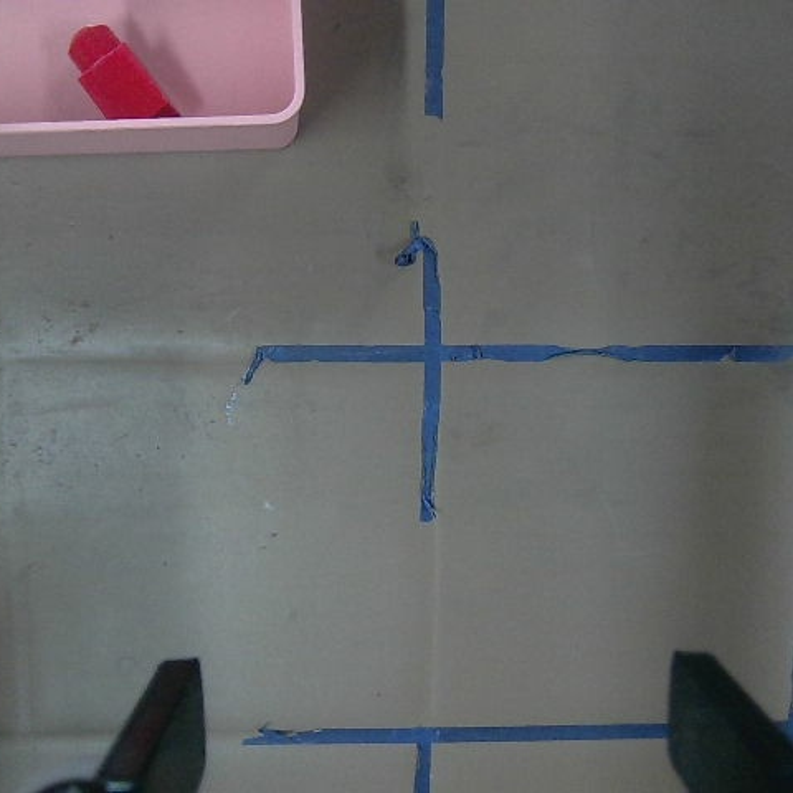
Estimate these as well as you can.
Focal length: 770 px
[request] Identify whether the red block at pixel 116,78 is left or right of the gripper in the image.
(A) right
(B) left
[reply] B
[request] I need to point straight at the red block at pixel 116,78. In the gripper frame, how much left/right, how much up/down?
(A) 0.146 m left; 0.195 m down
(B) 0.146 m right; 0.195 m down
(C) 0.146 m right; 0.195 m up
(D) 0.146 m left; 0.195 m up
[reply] D
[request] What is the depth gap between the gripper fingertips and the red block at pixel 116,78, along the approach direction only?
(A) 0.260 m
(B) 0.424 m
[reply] A
